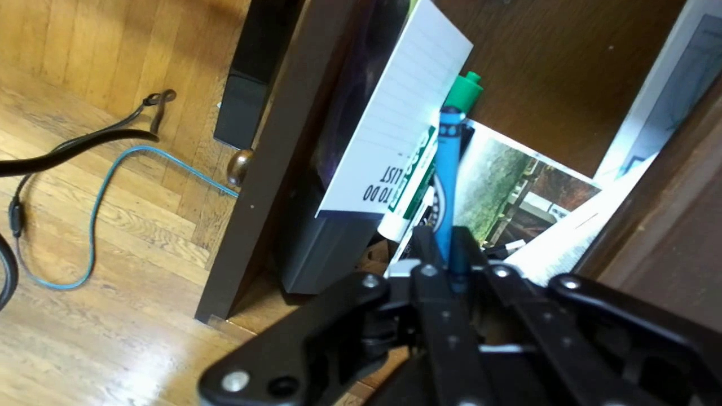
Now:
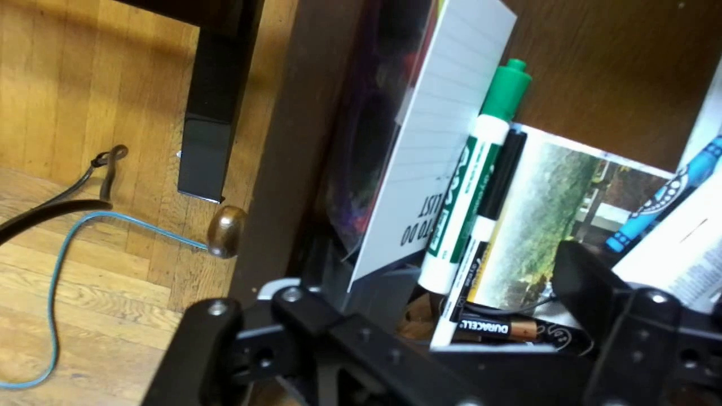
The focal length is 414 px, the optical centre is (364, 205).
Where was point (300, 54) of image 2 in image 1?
[303, 51]
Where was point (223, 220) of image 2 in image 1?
[240, 158]
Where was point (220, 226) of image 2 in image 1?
[237, 162]
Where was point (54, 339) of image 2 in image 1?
[92, 252]
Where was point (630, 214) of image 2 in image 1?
[551, 204]
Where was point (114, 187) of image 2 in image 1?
[160, 125]
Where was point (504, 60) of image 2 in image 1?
[463, 72]
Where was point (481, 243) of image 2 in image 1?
[429, 207]
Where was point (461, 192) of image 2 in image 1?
[418, 166]
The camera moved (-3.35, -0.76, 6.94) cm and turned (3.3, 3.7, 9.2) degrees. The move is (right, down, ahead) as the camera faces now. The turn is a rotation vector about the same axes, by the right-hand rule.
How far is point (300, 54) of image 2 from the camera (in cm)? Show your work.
Match in image 1: (303, 51)
Lens distortion: small
Without the rotation = (303, 51) rotated by (-3.3, -3.7, -9.2) degrees = (255, 89)
Parallax in x = 255 − 300 = -45 px
Pixels from centre = 255 − 364 = -109 px
Depth = (focal length × move right − pixels from centre × move ahead) / parallax = (414 × (-3.35) − (-109) × 6.94) / (-45) = (-1386.9 − (-756.46)) / (-45) = -630.44 / (-45) = 14.0 cm
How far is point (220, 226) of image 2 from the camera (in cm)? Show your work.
Match in image 1: (237, 162)
Lens distortion: small
Without the rotation = (237, 162) rotated by (-3.3, -3.7, -9.2) degrees = (204, 209)
Parallax in y = 209 − 226 = -17 px
Pixels from centre = 209 − 205 = 4 px
Depth = (focal length × move down − pixels from centre × move ahead) / parallax = (414 × (-0.76) − 4 × 6.94) / (-17) = (-314.64 − 27.76) / (-17) = -342.4 / (-17) = 20.1 cm
